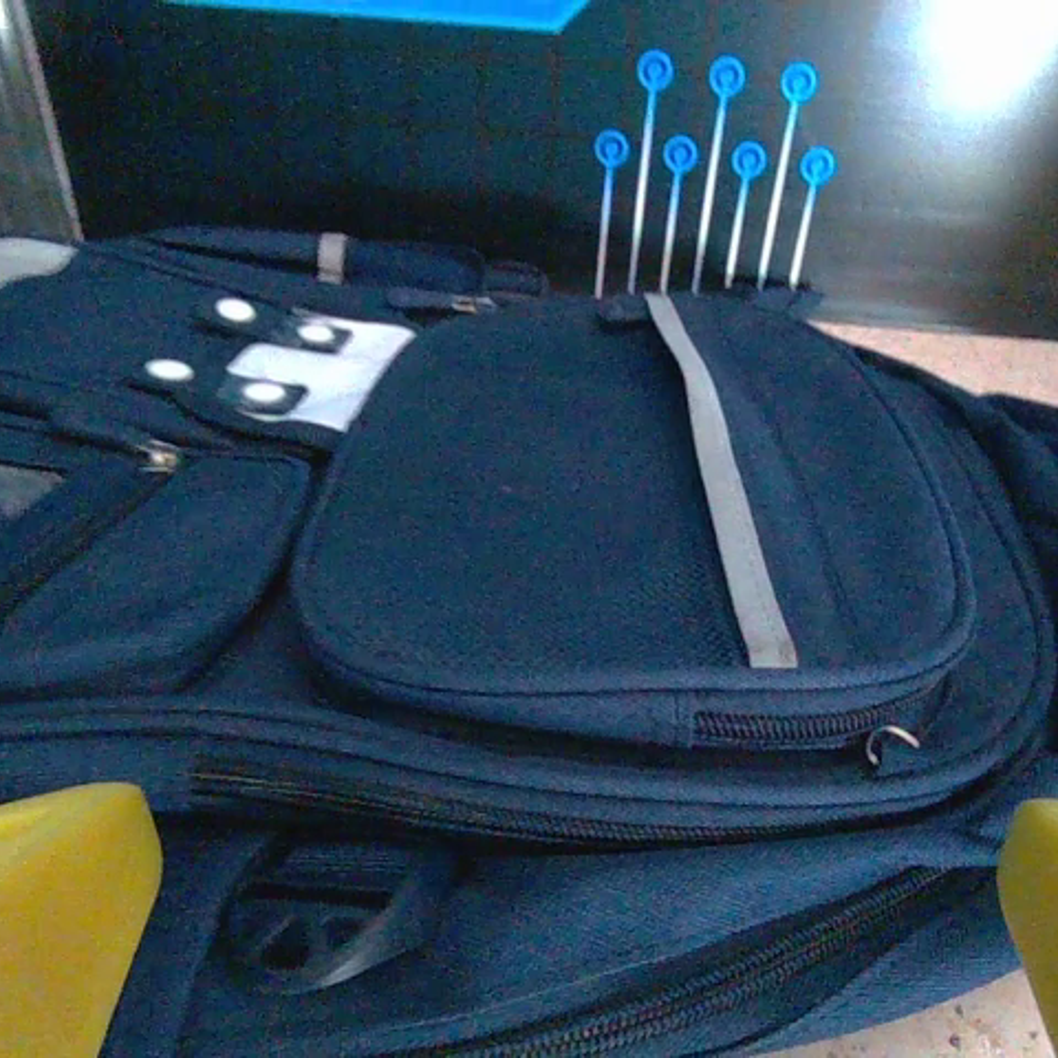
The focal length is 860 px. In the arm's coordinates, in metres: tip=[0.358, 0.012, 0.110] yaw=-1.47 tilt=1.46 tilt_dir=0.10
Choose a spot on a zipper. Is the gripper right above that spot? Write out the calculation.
Zipper: pixel (763, 968)
Going straight down, the gripper lands at: (555, 997)
Error right in the image ≈ 0.039 m
Error up in the image ≈ 0.024 m
Image right, in the arm's axes = (cos(yaw), sin(yaw)) = (cos(-1.47), sin(-1.47)) = (0.101, -0.995)
Image up, in the arm's axes = (-sin(yaw), cos(yaw)) = (0.995, 0.101)
Move = error right · image right + error up · image up = 0.039 · (0.101, -0.995) + 0.024 · (0.995, 0.101) = (0.028, -0.036) m
Goal = tip + move = (0.358, 0.012) + (0.028, -0.036) = (0.386, -0.024) m
Length of the move = √(0.028² + (-0.036)²) = 0.046 m
Lined up (within 0.02 m)? 0.046 ≥ 0.02, so no
